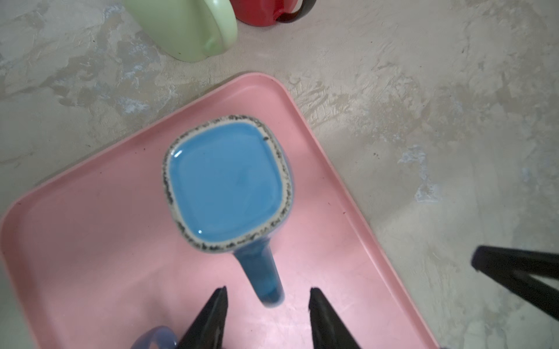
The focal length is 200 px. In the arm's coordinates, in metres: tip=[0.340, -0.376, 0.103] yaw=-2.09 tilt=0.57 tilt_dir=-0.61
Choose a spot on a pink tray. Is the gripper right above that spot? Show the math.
Pink tray: pixel (107, 273)
Where the gripper would land: (265, 274)
Gap right in the image ≈ -0.131 m
Gap up in the image ≈ -0.024 m
Image right, in the arm's axes = (cos(yaw), sin(yaw)) = (cos(-2.09), sin(-2.09)) = (-0.496, -0.868)
Image up, in the arm's axes = (-sin(yaw), cos(yaw)) = (0.868, -0.496)
Move = gap right · image right + gap up · image up = -0.131 · (-0.496, -0.868) + (-0.024) · (0.868, -0.496) = (0.044, 0.126) m
New position = tip + move = (0.340, -0.376) + (0.044, 0.126) = (0.384, -0.250) m
Distance to move = √(0.044² + 0.126²) = 0.133 m
Lined up (within 0.02 m)? 0.133 ≥ 0.02, so no
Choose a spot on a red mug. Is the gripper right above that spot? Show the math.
Red mug: pixel (257, 12)
Where the gripper would land: (265, 274)
Gap right in the image ≈ -0.003 m
Gap up in the image ≈ 0.201 m
Image right, in the arm's axes = (cos(yaw), sin(yaw)) = (cos(-2.09), sin(-2.09)) = (-0.496, -0.868)
Image up, in the arm's axes = (-sin(yaw), cos(yaw)) = (0.868, -0.496)
Move = gap right · image right + gap up · image up = -0.003 · (-0.496, -0.868) + 0.201 · (0.868, -0.496) = (0.176, -0.097) m
New position = tip + move = (0.340, -0.376) + (0.176, -0.097) = (0.516, -0.473) m
Distance to move = √(0.176² + (-0.097)²) = 0.201 m
Lined up (within 0.02 m)? 0.201 ≥ 0.02, so no
